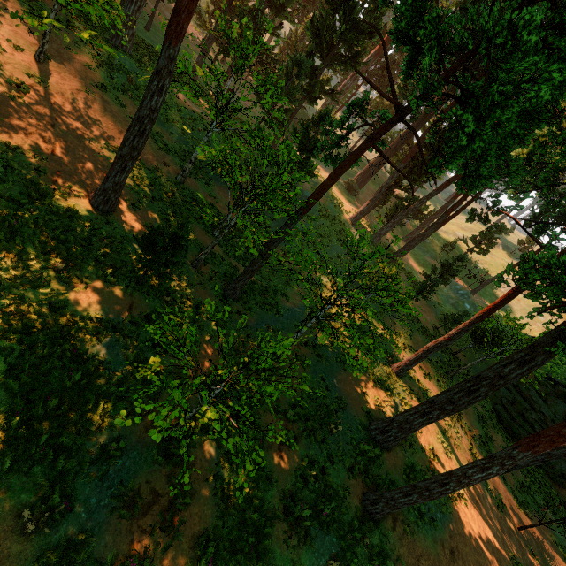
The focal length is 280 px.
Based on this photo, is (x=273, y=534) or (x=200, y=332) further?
(x=200, y=332)

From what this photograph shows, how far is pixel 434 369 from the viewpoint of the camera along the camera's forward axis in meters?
21.9

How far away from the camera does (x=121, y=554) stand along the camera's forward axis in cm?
632

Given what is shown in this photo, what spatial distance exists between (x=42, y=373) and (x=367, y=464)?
12.3 metres

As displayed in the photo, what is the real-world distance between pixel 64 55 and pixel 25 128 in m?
9.30

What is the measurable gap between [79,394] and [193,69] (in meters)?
36.4

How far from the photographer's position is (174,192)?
18.0 m

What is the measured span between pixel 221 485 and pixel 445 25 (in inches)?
662

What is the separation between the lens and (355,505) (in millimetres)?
10602

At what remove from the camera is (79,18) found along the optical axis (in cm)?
2031

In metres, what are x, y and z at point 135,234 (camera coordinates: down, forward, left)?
(-2.26, 13.30, 6.92)

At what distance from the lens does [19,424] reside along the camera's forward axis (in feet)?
22.0

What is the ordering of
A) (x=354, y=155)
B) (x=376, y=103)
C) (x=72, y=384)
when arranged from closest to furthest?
(x=72, y=384) → (x=354, y=155) → (x=376, y=103)

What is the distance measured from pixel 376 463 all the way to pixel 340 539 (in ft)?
12.5

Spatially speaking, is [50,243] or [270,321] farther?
[270,321]

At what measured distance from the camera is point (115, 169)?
38.8 feet

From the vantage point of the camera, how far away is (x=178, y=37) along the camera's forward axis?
9.33 metres

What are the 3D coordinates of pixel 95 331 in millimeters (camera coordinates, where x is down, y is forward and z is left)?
(1562, 9172, 6062)

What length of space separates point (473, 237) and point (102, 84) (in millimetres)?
52325

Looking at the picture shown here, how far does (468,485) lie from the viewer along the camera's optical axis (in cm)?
880

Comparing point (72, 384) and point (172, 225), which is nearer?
point (72, 384)

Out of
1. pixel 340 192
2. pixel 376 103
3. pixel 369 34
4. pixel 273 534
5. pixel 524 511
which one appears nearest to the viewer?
pixel 273 534

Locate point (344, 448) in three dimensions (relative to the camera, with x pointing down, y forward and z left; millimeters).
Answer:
(7118, 12148, -2638)
